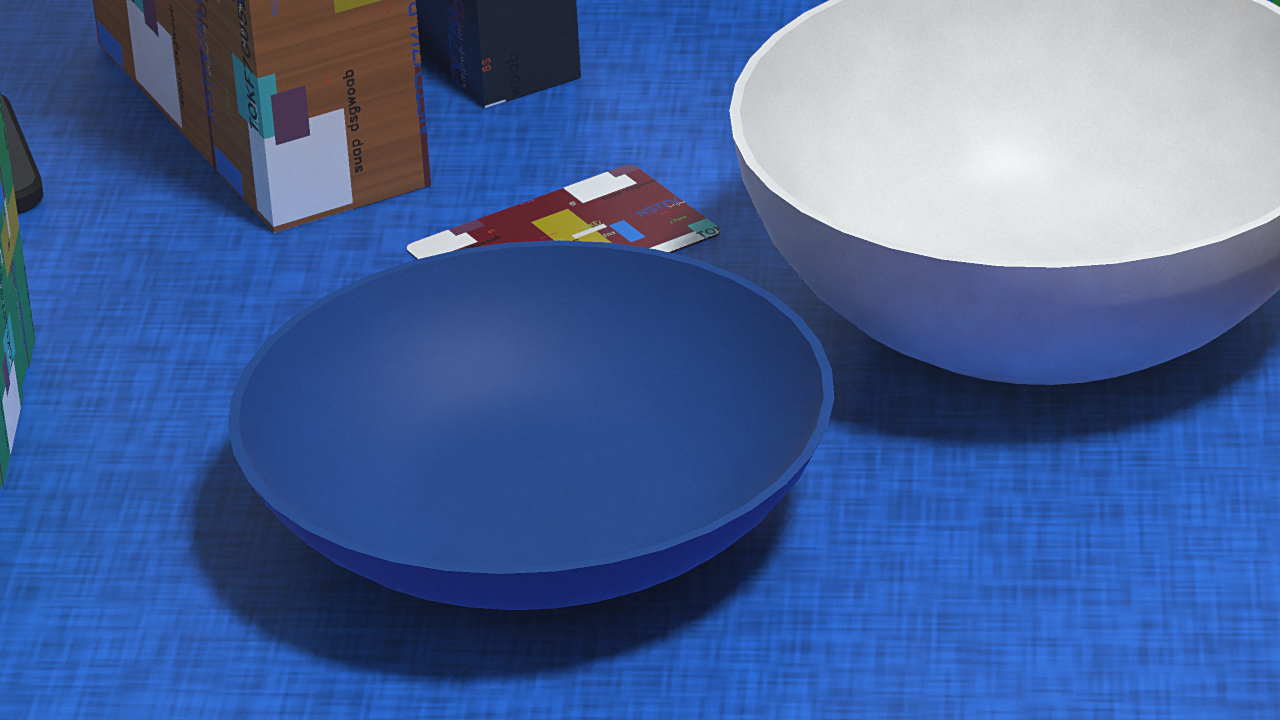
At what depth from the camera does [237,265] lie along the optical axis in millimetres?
1391

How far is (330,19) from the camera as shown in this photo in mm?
1378

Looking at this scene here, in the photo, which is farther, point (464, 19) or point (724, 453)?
point (464, 19)

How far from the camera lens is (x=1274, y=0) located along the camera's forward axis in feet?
10.829

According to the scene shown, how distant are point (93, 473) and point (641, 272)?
0.172 m

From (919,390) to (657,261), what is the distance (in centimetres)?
8.7

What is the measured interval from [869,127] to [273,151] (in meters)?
0.188

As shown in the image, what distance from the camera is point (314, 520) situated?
1239 mm

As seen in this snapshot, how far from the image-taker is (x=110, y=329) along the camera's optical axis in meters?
1.362

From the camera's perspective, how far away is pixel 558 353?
51.59 inches

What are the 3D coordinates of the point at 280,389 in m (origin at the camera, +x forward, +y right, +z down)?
(1.272, -0.104, 0.009)

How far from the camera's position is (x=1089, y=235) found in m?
1.373

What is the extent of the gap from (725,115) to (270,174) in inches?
6.28

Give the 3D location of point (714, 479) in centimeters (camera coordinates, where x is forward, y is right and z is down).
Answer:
(126.5, 2.1, 3.4)

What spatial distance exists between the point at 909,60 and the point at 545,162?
0.423 ft

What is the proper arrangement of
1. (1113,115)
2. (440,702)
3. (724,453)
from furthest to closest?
(1113,115)
(724,453)
(440,702)

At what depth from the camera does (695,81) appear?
147.7 cm

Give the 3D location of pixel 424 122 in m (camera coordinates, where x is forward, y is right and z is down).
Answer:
(1.413, -0.069, -0.076)

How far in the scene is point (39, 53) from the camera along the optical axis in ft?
4.973

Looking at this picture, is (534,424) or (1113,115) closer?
(534,424)

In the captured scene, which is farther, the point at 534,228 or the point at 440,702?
the point at 534,228

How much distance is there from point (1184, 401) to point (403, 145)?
274mm

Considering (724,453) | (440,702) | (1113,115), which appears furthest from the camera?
(1113,115)
